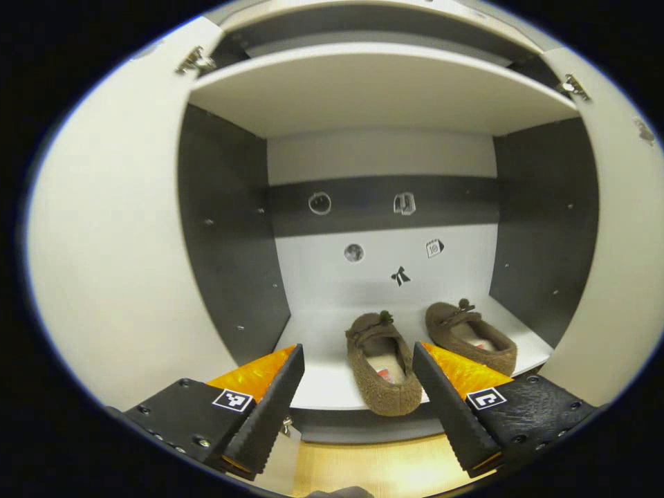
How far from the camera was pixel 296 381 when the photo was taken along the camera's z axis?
12.1 centimetres

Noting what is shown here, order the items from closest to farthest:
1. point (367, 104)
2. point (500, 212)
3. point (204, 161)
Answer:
point (204, 161) < point (367, 104) < point (500, 212)

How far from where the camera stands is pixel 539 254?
0.268m

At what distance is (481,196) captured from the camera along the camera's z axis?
1.332ft

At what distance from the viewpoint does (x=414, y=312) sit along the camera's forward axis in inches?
18.25

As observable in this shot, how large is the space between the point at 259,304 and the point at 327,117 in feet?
1.269

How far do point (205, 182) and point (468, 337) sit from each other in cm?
44.1

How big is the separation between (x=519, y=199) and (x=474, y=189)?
113mm

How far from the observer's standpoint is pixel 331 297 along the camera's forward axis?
498mm

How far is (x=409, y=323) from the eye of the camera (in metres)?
0.426

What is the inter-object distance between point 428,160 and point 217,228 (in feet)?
1.384

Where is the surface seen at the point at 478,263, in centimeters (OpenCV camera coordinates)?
(35.3, 4.1, 44.8)

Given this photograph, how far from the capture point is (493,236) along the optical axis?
1.394 feet

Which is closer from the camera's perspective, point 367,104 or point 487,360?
point 487,360

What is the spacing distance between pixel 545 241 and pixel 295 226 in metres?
0.491

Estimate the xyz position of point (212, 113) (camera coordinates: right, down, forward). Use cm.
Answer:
(-16.4, -19.5, 20.3)

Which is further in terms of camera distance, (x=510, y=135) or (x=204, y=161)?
(x=510, y=135)

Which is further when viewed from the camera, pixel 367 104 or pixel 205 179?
pixel 367 104

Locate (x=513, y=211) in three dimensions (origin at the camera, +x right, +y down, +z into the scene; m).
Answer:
(0.376, -0.094, 0.342)

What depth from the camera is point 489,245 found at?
0.432 metres

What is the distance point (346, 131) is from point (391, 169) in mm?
136

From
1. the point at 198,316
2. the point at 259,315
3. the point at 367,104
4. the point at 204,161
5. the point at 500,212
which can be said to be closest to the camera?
the point at 198,316

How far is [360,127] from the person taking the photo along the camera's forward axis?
1.287ft
